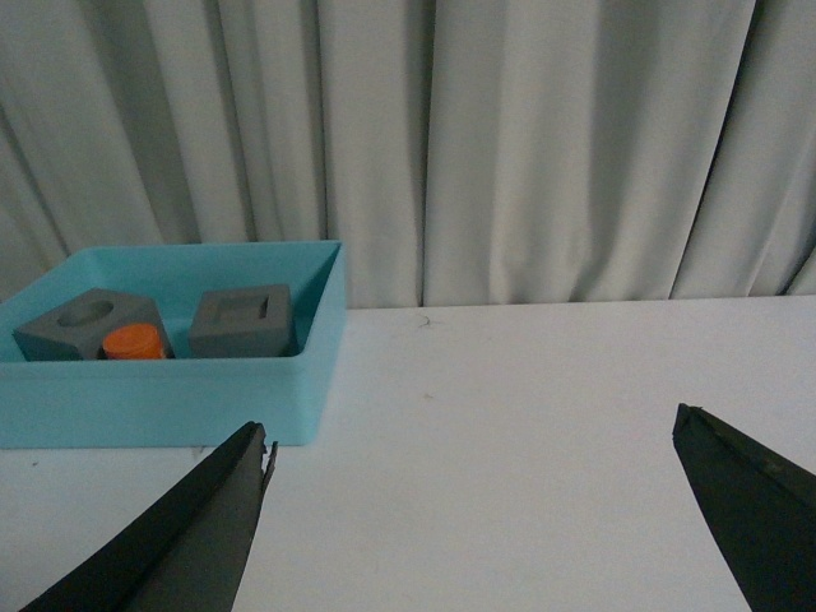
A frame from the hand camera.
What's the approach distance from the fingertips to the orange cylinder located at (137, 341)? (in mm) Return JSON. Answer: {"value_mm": 309}
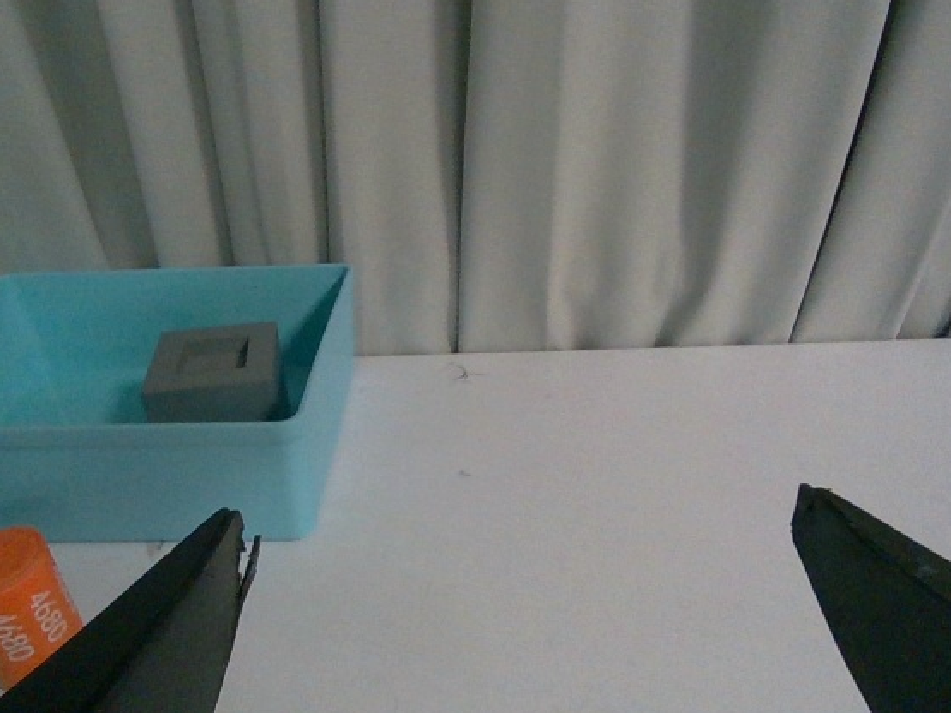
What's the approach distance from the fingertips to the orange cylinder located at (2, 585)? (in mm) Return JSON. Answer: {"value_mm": 157}
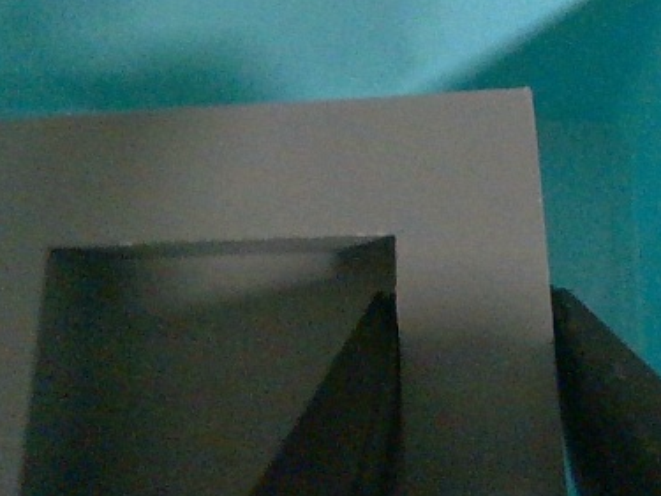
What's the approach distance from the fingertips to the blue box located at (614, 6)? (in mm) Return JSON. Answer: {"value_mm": 104}
